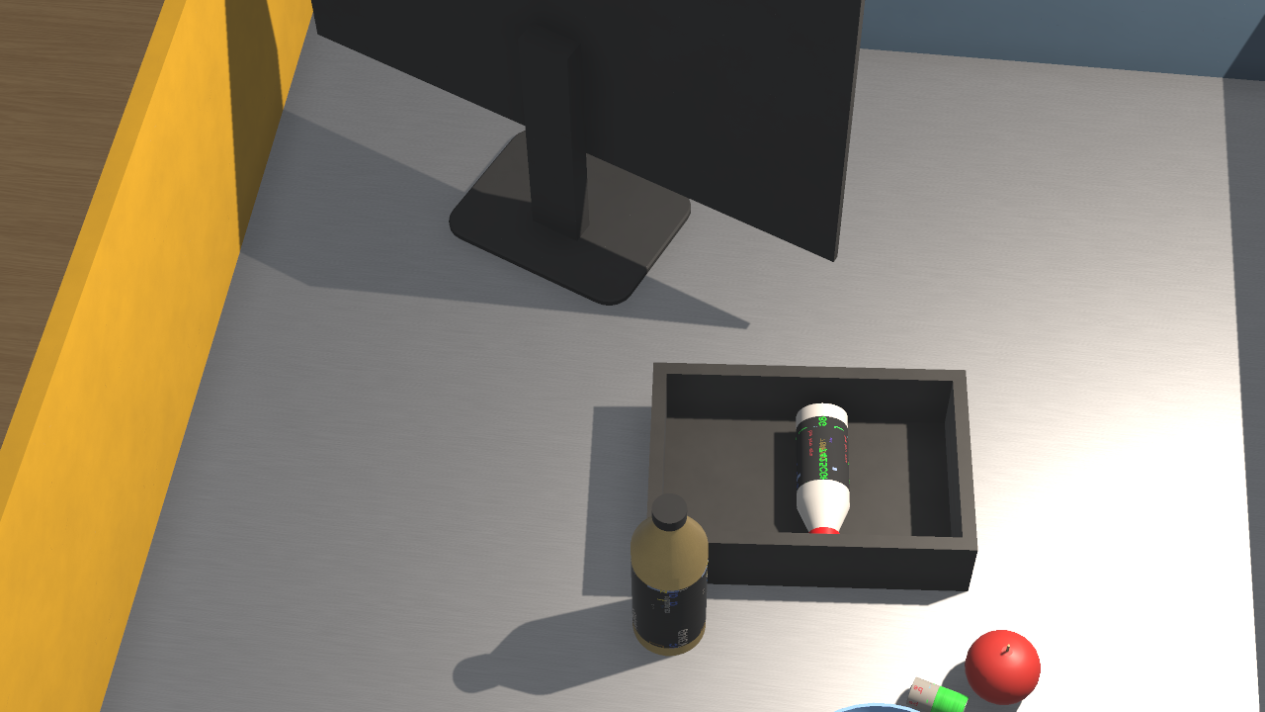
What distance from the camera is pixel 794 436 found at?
202.0 centimetres

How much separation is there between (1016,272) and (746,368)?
1.131 ft

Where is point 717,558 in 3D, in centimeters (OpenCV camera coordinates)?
(7.8, 18.5, 188.9)

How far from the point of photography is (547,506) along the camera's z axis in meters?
1.980

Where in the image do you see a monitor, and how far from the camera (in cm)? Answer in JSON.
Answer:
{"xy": [637, 108], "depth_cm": 198.3}

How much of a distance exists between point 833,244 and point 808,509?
0.257m

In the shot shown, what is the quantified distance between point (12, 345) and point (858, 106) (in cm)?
130.4

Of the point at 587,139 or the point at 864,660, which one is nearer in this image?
the point at 864,660

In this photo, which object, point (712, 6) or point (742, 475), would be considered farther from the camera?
point (742, 475)

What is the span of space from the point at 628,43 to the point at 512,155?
1.132 feet

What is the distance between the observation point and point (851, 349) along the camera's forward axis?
2085 millimetres

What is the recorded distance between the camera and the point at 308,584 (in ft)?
6.342

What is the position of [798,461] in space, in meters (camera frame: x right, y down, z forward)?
(0.158, 0.100, 1.965)

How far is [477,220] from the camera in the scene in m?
2.179

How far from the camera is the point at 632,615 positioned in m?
1.909

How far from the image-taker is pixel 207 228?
6.713 feet

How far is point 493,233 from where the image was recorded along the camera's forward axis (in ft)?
7.110

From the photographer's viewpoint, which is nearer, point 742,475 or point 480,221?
point 742,475
